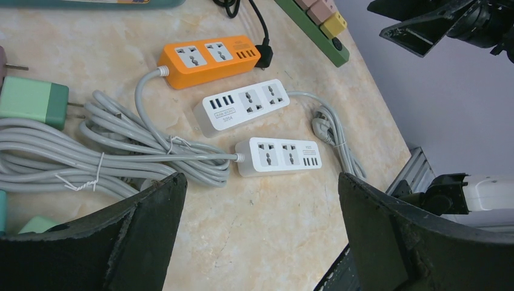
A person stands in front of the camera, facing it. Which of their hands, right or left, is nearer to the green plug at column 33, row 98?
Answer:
right
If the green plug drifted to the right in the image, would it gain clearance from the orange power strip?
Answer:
no
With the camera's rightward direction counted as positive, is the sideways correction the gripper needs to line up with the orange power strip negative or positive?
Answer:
negative
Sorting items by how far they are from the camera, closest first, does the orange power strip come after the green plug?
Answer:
yes
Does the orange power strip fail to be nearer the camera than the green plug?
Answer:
yes
